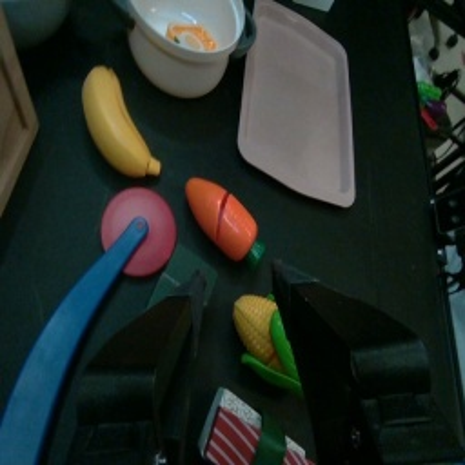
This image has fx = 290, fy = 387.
Width of the banana at x=109, y=124 please. No need to be exact. -> Somewhere near 3 centimeters.
Which is at less depth: the banana at x=109, y=124 or the pink tray at x=296, y=115? -> It's the banana.
